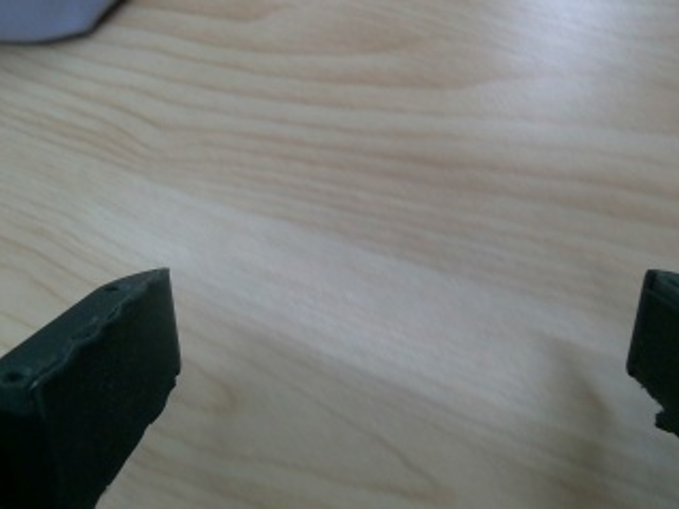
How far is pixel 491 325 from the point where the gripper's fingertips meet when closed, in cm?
2.5

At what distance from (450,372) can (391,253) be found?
0.034m

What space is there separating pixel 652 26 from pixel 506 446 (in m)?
0.153

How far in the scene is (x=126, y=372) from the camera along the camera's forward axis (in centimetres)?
7.3

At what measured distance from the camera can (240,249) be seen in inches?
4.99

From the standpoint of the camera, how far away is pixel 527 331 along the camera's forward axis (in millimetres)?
111

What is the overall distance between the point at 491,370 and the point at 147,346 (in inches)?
2.95

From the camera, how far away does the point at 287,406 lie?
0.353 feet

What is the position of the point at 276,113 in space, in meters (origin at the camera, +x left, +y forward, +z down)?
(0.020, 0.148, -0.045)

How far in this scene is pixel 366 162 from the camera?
13.7 centimetres

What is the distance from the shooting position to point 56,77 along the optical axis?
0.162 m

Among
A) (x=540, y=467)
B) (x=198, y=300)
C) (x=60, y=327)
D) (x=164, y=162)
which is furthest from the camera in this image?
(x=164, y=162)

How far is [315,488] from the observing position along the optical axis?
10.0 cm

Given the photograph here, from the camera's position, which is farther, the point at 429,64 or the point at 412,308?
the point at 429,64

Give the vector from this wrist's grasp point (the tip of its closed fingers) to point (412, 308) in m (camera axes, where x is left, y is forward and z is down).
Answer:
(-0.004, 0.004, 0.007)

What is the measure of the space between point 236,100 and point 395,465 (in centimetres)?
11.8

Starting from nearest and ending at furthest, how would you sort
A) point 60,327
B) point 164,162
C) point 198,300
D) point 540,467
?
1. point 60,327
2. point 540,467
3. point 198,300
4. point 164,162

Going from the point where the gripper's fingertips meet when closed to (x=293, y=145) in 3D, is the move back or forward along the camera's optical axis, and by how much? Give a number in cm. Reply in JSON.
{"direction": "forward", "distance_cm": 3.0}

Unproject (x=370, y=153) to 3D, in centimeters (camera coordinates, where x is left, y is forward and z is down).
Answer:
(-0.9, 13.8, -3.0)

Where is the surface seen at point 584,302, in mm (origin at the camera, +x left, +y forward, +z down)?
(-62, 113, 12)

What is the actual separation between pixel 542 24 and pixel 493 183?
0.238 feet

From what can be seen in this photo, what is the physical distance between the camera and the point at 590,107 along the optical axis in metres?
0.141

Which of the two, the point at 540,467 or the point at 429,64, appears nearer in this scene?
the point at 540,467

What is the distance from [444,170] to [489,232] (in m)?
0.023

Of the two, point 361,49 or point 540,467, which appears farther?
point 361,49

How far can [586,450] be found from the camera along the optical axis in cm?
9.9

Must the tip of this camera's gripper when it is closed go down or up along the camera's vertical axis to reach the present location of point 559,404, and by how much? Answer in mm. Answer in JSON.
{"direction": "down", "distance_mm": 28}
